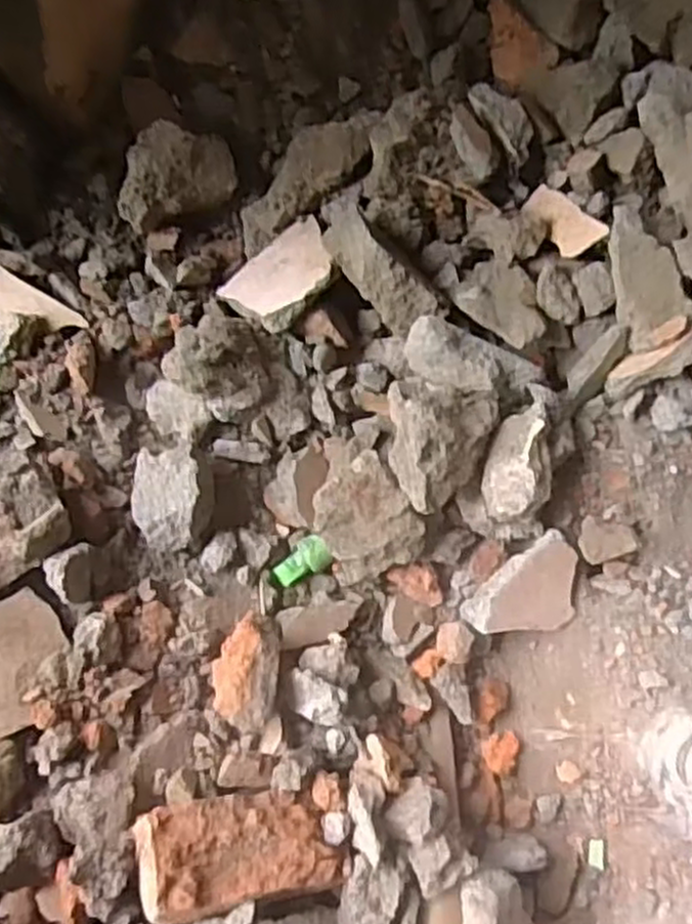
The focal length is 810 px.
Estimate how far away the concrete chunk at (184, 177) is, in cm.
46.0
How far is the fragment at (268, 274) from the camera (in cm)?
47.1
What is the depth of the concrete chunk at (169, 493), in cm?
44.6
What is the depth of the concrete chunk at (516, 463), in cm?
45.0
